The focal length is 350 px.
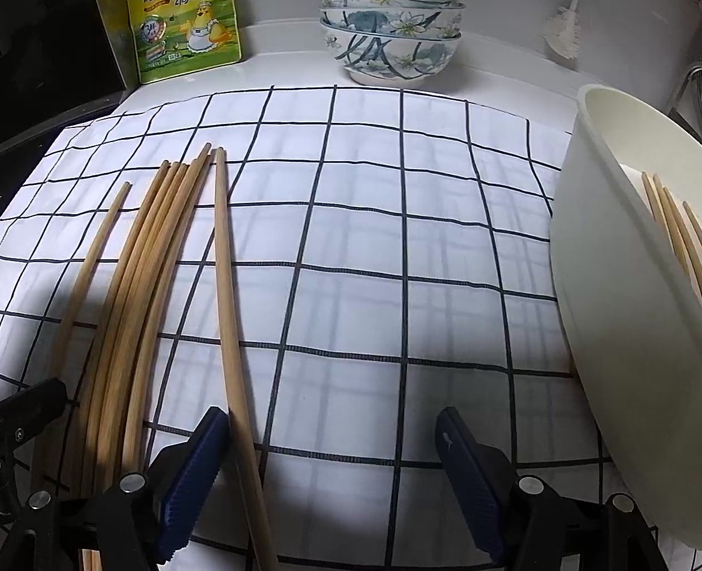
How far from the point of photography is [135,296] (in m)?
0.138

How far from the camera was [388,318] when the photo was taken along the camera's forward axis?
0.457 ft

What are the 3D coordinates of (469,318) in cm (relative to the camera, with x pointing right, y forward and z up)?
(5.1, 14.1, -1.3)

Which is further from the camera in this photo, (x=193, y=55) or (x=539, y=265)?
(x=193, y=55)

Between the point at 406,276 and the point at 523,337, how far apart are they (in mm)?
59

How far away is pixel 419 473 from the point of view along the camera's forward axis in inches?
4.19

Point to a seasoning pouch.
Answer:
(184,19)

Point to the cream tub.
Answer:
(629, 377)

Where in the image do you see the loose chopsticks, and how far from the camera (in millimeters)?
(151,298), 139 millimeters

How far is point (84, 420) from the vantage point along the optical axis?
0.345ft

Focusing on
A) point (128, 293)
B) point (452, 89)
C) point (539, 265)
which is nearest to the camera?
point (128, 293)

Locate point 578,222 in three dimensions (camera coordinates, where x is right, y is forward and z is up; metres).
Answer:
(0.091, 0.116, 0.028)

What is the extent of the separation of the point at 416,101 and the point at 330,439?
0.722 feet

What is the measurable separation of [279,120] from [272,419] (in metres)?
0.189

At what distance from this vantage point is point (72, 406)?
110 millimetres

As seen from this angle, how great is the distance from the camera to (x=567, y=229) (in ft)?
0.428

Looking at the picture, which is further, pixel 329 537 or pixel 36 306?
pixel 36 306

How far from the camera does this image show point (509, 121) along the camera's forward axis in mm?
214

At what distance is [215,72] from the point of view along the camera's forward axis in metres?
0.298

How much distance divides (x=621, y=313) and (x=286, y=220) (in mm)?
149
